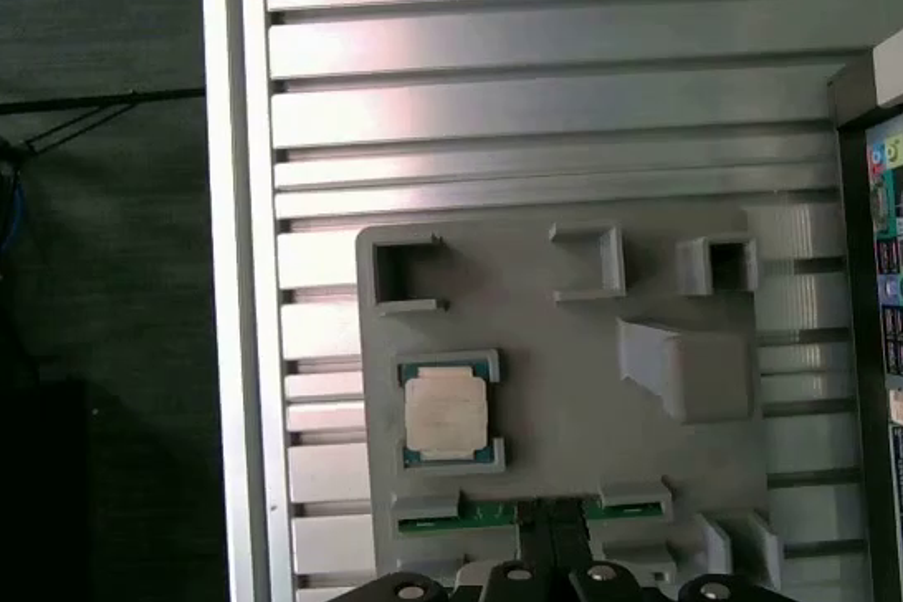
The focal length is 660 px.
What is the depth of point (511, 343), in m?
0.361
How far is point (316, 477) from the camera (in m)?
0.366
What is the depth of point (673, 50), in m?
0.373
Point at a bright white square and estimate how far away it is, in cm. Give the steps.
Position in the image: (445, 396)
Edges: (446, 367), (446, 458)
Span in the image = 458 - 367 = 91 px
True span ≈ 4.8 cm
Depth = focal length * true span / span in the image = 660 * 4.8 / 91 = 34.8 cm
